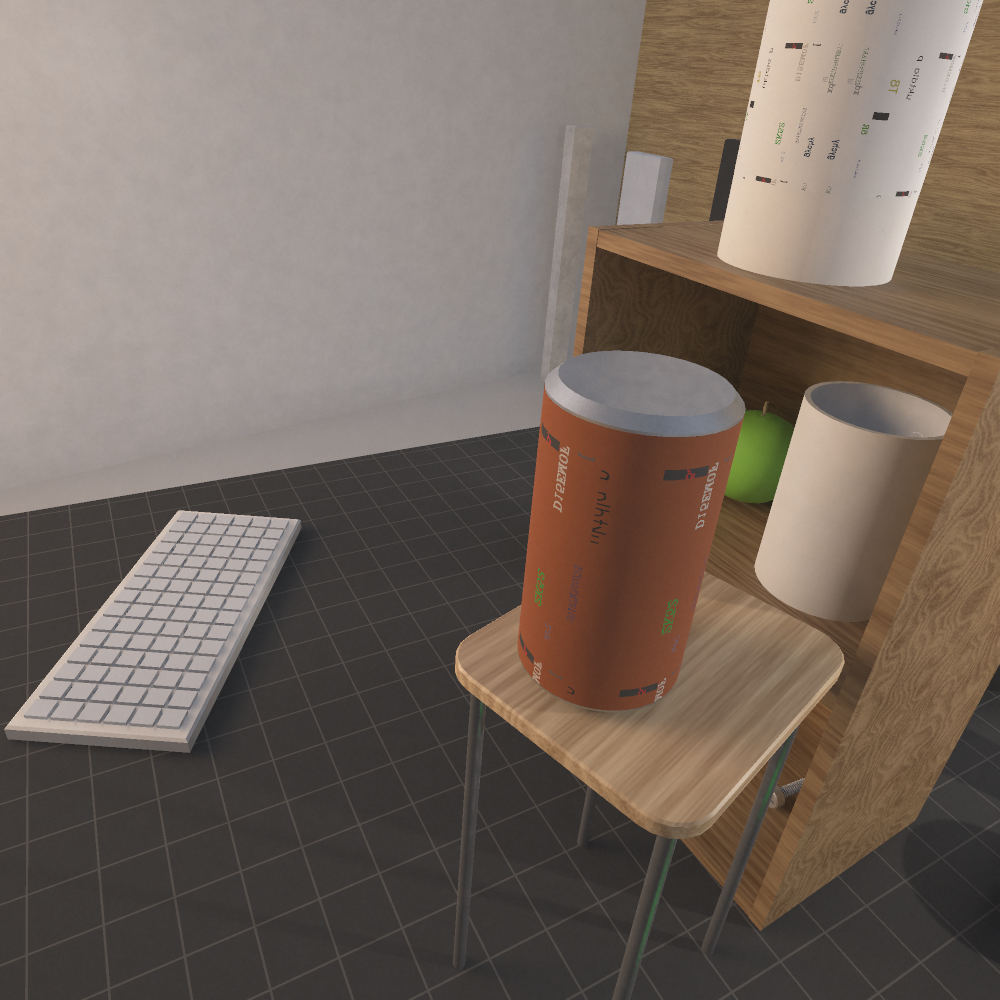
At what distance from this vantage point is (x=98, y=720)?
53.1 cm

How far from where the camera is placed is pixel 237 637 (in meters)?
0.62

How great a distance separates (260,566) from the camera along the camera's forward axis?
2.306 ft

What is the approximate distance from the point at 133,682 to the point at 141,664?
0.02 m

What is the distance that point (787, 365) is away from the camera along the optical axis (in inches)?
21.10

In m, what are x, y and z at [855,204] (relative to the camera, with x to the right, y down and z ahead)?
(0.161, -0.134, 0.337)

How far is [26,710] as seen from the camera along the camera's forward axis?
539 millimetres

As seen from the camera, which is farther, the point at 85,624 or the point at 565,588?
the point at 85,624

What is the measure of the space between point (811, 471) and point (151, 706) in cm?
48.0

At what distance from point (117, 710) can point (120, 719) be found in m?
0.01

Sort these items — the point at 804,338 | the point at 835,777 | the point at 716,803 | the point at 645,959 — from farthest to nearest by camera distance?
the point at 804,338 > the point at 645,959 > the point at 835,777 > the point at 716,803

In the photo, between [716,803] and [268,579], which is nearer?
[716,803]

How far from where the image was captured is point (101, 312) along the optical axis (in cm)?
254.2

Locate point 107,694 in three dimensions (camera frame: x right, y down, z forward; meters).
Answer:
(-0.292, 0.145, 0.553)

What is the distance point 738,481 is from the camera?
499mm

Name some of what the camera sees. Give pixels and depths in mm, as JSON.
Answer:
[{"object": "keyboard", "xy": [162, 638], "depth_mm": 609}, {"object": "can", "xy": [622, 523], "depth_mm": 235}]

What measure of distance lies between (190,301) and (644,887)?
2.84 meters

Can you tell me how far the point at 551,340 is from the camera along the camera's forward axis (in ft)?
12.11
